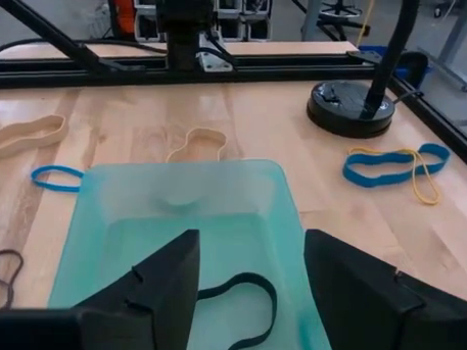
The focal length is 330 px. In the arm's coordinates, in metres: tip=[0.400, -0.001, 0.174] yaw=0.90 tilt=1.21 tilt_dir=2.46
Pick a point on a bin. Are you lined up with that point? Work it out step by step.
Bin: at (180, 220)
Spot straight below the gripper: below the image
Gap right in the image ≈ -0.048 m
Gap up in the image ≈ 0.167 m
Image right, in the arm's axes = (cos(yaw), sin(yaw)) = (cos(0.90), sin(0.90)) = (0.622, 0.783)
Image up, in the arm's axes = (-sin(yaw), cos(yaw)) = (-0.783, 0.622)
Move = gap right × image right + gap up × image up = -0.048 × (0.622, 0.783) + 0.167 × (-0.783, 0.622) = (-0.161, 0.066) m
Target = tip + move = (0.400, -0.001) + (-0.161, 0.066) = (0.239, 0.065) m
Length of the move = √((-0.161)² + 0.066²) = 0.174 m
Lined up (within 0.02 m)? 0.174 ≥ 0.02, so no
